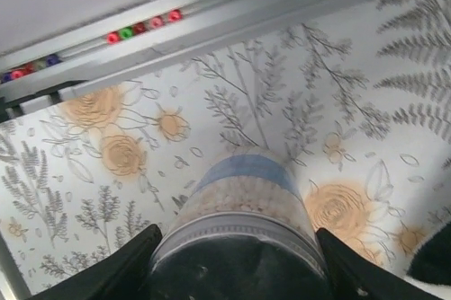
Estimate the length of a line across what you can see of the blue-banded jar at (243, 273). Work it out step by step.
True span: about 4.5 cm
Edges: (148, 273), (328, 273)
Apparent span = 328 - 148 = 180 px
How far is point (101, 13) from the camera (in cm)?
26.4
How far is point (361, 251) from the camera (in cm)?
25.5
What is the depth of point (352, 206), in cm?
24.7
